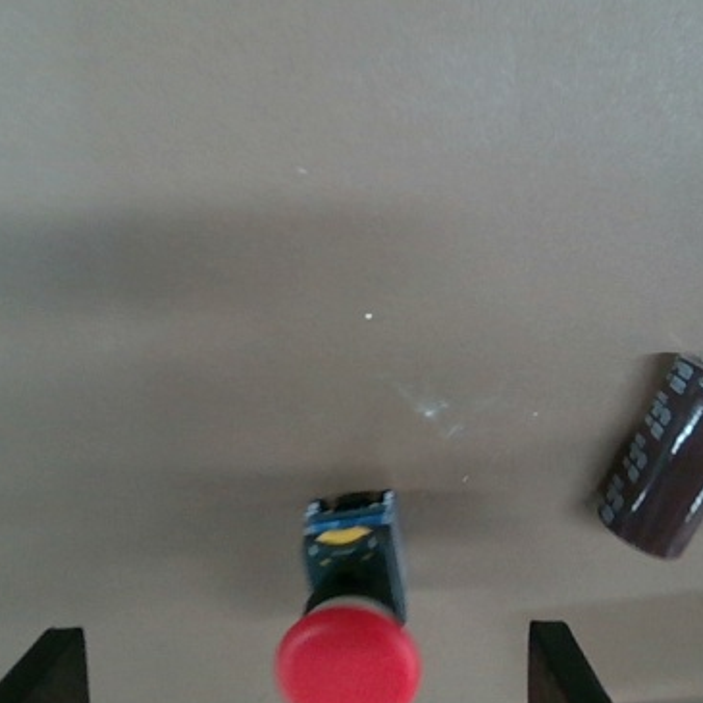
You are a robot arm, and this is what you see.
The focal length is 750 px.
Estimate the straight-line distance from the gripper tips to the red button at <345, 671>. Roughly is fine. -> The separation between the fingertips and the red button at <345, 671> measures 4 cm.
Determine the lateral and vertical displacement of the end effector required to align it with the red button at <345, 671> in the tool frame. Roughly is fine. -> Aligning the claw with the red button at <345, 671> in gripper coordinates takes 1 cm right and 2 cm down.
